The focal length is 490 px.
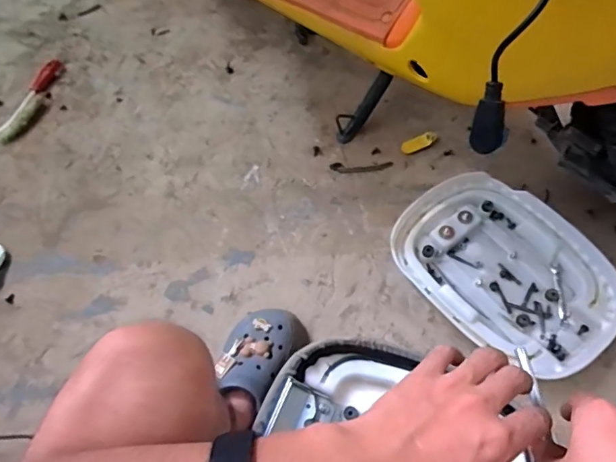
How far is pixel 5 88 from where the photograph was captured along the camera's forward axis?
1.063 metres

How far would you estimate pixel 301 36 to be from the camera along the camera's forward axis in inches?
44.24

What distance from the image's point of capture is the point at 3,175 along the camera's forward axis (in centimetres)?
93.7

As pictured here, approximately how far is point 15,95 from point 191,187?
45.2 centimetres

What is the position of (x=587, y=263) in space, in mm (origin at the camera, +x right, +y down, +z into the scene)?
(445, 52, 751)

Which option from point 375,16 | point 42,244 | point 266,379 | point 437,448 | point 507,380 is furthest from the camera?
point 42,244

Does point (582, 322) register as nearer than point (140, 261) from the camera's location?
Yes

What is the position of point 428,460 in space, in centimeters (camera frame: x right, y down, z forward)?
(6.6, 12.5, 26.1)

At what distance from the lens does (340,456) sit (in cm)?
26.1

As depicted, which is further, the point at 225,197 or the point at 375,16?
the point at 225,197

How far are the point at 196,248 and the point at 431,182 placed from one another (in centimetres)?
44.5

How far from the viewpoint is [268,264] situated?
0.852m

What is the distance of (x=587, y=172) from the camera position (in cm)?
66.2

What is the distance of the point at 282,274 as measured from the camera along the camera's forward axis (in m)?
0.837

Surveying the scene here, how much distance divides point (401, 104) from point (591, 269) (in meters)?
0.480

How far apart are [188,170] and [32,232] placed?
0.284 meters

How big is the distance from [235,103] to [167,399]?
32.35 inches

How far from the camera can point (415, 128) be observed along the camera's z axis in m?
0.972

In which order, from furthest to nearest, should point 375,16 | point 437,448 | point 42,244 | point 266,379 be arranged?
point 42,244 > point 375,16 > point 266,379 > point 437,448

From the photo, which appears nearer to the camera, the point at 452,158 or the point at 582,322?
the point at 582,322

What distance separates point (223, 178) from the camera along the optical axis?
3.086 ft

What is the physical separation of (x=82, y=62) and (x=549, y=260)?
1043 millimetres

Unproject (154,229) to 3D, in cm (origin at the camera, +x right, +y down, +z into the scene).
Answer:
(-26.9, -0.2, 88.3)
